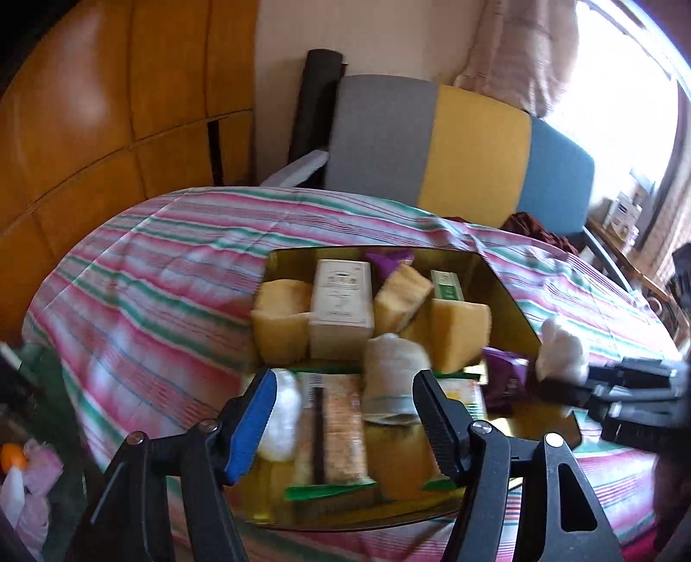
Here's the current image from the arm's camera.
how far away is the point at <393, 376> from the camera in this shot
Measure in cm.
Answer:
19.2
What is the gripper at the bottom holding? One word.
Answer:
Nothing
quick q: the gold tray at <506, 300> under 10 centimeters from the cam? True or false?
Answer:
False.
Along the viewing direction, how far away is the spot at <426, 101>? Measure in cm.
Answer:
71.7
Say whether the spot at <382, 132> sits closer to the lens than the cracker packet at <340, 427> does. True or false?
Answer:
False.
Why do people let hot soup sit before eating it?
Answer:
They let it cool so that it doesn't burn their mouth.
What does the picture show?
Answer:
Robot grippers are around a gold tray of sponges, packets and boxes on a striped cloth, with a grey, yellow and blue chair back behind.
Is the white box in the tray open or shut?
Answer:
It looks shut
